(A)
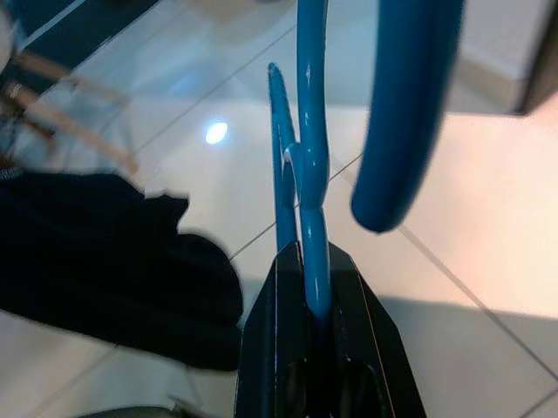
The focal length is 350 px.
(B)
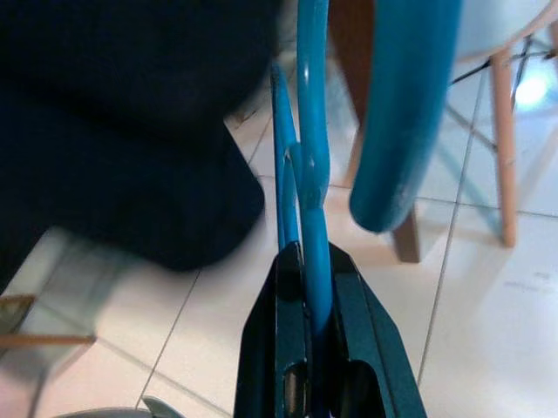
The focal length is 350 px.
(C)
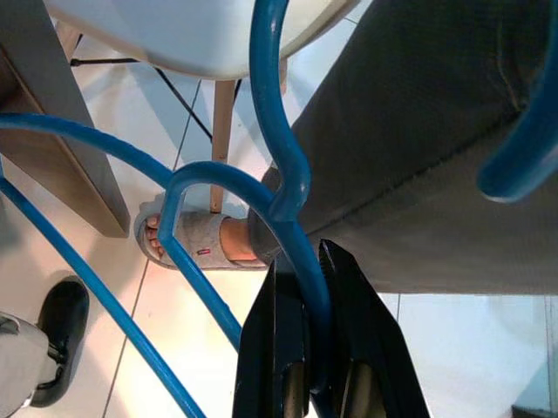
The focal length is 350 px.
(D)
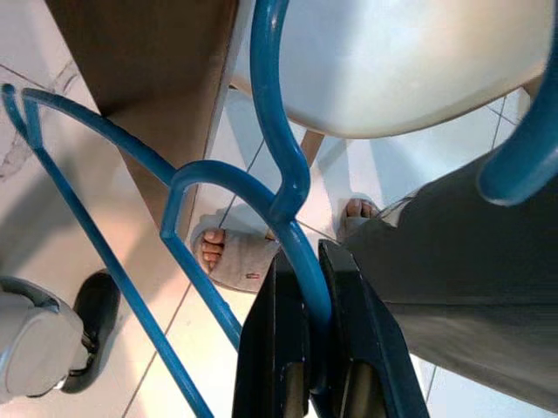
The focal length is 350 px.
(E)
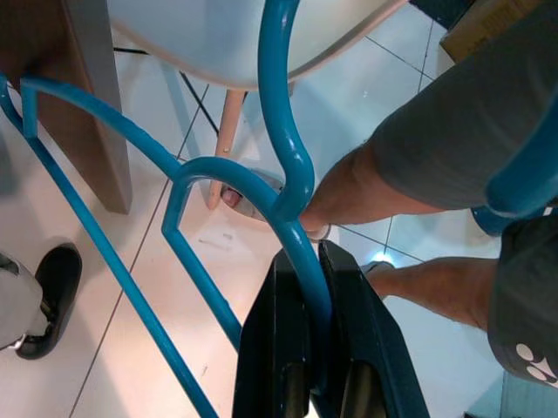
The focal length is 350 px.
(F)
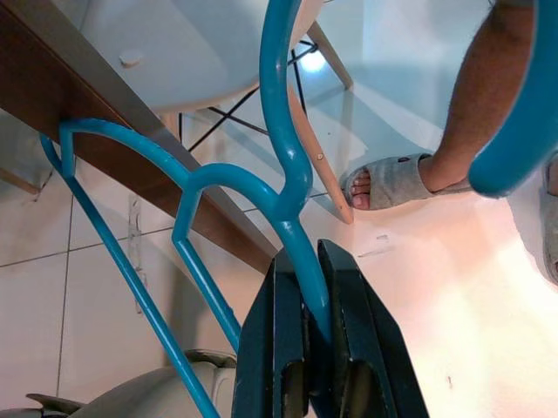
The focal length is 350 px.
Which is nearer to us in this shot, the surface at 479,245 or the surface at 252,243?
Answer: The surface at 252,243 is nearer the lens.
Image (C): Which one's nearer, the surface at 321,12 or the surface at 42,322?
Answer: The surface at 321,12, by the look of it.
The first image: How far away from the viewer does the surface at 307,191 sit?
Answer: Approximately 80 mm.
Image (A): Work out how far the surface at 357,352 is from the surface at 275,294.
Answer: Looks like 20 mm.
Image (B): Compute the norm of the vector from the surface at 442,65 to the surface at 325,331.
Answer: approx 53 mm
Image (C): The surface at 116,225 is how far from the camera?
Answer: Approximately 523 mm.
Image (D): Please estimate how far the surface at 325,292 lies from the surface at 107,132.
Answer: 96 mm
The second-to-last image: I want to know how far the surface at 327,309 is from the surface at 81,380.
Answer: Somewhere around 708 mm.
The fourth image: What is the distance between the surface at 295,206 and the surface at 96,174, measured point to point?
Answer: My estimate is 650 mm.
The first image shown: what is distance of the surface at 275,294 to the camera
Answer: It's about 74 mm away.
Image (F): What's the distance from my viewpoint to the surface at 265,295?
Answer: Roughly 80 mm.
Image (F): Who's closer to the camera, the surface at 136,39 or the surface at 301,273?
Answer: The surface at 301,273, by the look of it.
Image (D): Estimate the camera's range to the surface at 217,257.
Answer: It's roughly 619 mm from the lens.
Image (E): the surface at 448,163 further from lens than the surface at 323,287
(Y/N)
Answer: Y
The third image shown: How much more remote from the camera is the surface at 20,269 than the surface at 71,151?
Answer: The surface at 20,269 is farther by 338 mm.
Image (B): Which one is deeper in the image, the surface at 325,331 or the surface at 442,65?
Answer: The surface at 325,331 is more distant.
